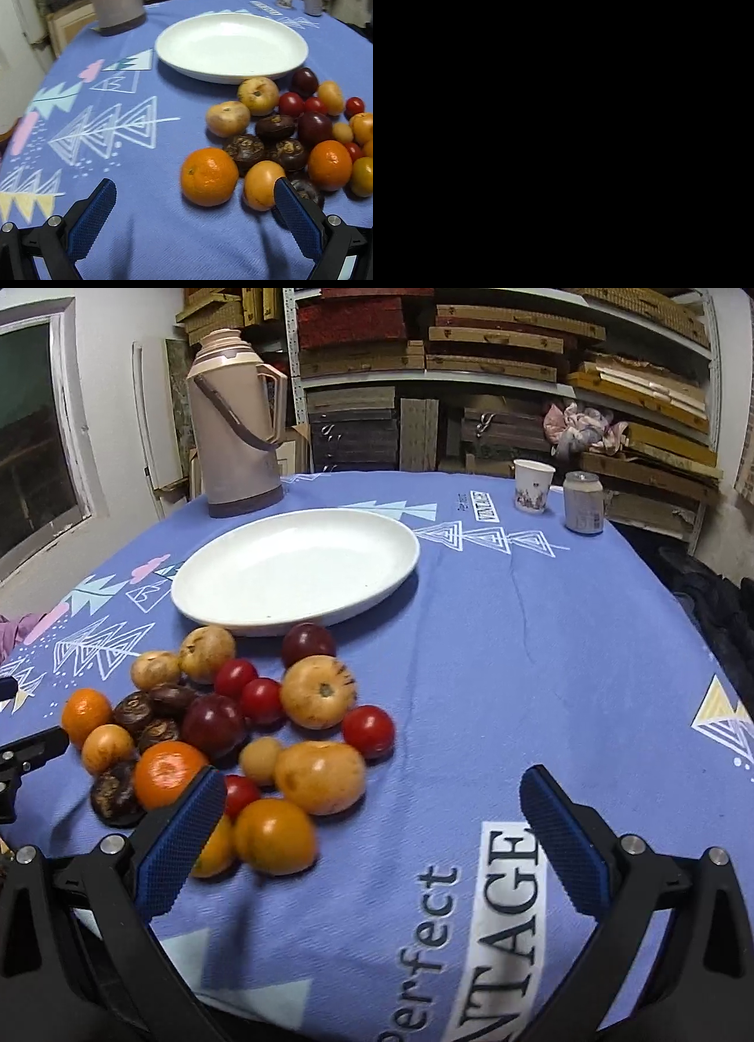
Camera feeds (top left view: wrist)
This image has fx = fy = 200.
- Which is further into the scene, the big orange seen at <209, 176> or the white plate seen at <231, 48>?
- The white plate is deeper.
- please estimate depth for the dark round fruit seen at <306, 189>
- I'd say 5.3 inches.
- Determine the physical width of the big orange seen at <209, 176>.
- roughly 1.8 inches
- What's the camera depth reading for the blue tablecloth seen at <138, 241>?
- Looks like 5.4 inches.
